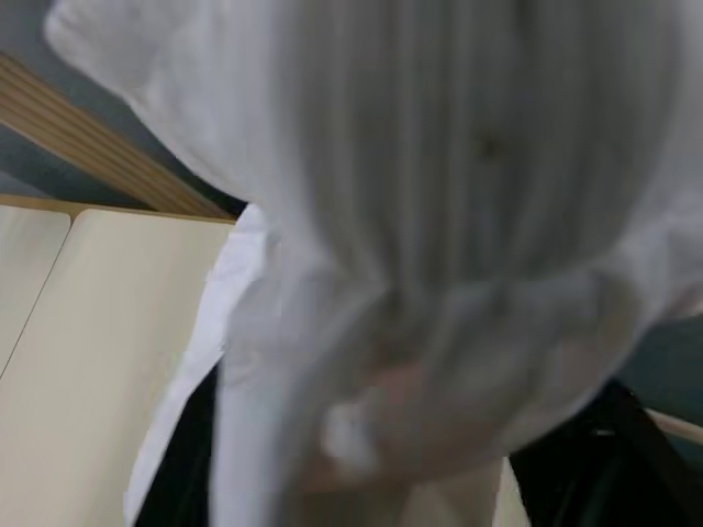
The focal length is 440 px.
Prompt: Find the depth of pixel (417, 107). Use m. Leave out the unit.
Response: 0.066

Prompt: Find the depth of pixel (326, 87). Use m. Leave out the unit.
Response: 0.067

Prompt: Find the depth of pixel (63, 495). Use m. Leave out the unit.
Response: 0.274

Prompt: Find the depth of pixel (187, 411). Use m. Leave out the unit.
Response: 0.067

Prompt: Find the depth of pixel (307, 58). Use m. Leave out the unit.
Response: 0.067

